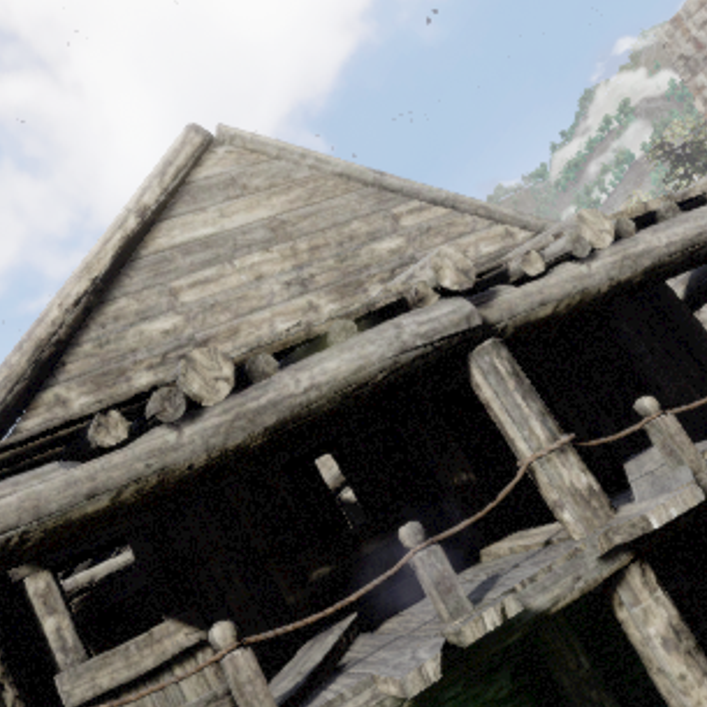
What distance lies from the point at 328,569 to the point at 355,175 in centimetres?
509

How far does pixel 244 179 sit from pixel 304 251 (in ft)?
3.75

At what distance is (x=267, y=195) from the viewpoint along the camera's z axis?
935 centimetres

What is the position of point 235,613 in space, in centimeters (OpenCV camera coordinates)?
(-113, 249, 684)

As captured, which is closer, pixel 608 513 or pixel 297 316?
pixel 608 513

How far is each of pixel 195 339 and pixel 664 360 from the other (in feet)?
19.5

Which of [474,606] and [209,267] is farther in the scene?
[209,267]

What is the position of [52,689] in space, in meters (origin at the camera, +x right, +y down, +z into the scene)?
(-2.65, 2.95, 6.23)

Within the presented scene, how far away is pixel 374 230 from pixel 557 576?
5469mm

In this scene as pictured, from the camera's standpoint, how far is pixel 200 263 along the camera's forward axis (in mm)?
8777

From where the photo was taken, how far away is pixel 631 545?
549 centimetres

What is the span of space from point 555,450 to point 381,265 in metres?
4.23

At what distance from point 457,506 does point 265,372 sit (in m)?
2.89

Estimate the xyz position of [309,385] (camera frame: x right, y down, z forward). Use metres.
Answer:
(-0.34, 0.27, 5.67)

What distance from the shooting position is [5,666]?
5980mm

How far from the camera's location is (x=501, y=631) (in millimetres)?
4939

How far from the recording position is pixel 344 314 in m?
6.25

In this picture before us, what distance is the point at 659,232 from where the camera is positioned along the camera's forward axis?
760 cm

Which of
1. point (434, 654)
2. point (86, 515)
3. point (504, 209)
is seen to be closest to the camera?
point (434, 654)

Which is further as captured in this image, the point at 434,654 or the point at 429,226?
the point at 429,226

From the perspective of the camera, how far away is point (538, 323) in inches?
266

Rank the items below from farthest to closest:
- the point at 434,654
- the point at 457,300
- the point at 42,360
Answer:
the point at 42,360 > the point at 457,300 > the point at 434,654

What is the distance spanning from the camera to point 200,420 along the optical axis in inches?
213
